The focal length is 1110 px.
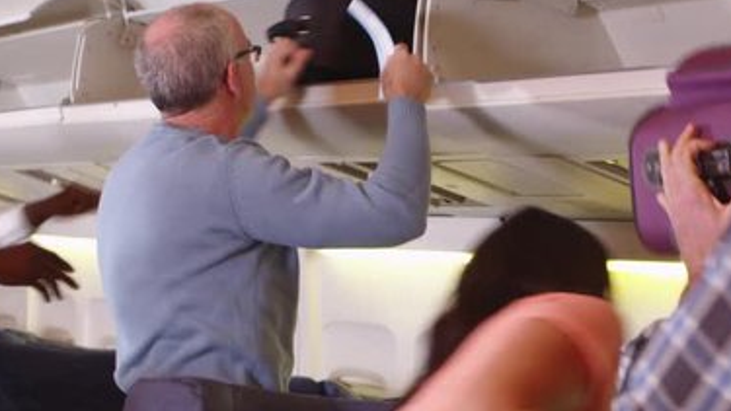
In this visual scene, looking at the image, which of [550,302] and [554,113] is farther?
[554,113]

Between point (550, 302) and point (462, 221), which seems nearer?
point (550, 302)

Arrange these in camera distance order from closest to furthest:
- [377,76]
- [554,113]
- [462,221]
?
[554,113], [377,76], [462,221]

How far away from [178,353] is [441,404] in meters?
0.99

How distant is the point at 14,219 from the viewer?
110 inches

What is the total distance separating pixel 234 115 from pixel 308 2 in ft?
0.89

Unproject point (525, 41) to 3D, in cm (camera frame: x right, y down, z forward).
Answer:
(30, -31, 206)

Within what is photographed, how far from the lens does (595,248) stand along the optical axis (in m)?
1.42

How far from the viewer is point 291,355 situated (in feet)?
6.60

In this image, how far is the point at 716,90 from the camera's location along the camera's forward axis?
1.23 meters

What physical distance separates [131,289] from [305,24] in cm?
59

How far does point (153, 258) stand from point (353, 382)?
1.20 m

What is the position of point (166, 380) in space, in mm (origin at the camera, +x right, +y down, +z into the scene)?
(-244, 216, 1378)

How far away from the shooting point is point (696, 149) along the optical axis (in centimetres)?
120

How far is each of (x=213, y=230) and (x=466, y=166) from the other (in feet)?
1.83

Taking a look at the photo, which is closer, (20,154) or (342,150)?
(342,150)

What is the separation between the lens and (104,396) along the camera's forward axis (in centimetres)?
232

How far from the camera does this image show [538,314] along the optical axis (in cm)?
104

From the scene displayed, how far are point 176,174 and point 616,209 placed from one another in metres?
0.96

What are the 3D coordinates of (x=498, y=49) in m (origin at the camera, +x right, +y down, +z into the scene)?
(0.24, -0.28, 1.99)

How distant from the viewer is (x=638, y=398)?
90cm

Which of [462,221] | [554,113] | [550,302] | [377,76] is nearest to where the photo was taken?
[550,302]

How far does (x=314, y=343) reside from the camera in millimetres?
3168
